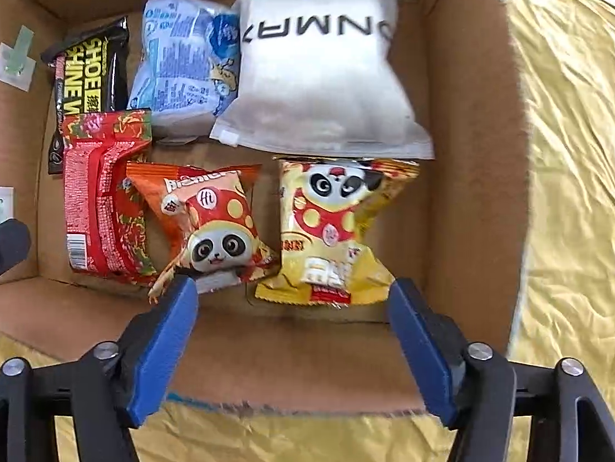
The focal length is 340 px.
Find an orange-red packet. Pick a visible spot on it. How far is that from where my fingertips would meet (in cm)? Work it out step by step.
Where the fingertips would meet: at (291, 287), depth ~ 12.9 cm
Orange-red packet: at (202, 209), depth ~ 17.1 cm
Forward = object depth - fingertip depth = 17.1 - 12.9 = 4.2 cm
Right of the fingertips ~ -4.5 cm
Down from the fingertips ~ -2.8 cm
Total distance = sqrt(forward**2 + right**2 + down**2) = sqrt(4.2**2 + (-4.5)**2 + (-2.8)**2) = 6.8 cm
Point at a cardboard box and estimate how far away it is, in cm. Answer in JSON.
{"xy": [453, 235], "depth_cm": 17.4}
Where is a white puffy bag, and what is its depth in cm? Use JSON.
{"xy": [320, 89], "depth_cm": 16.7}
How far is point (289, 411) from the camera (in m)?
0.109
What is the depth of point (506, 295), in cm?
11.4
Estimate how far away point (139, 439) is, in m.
0.222
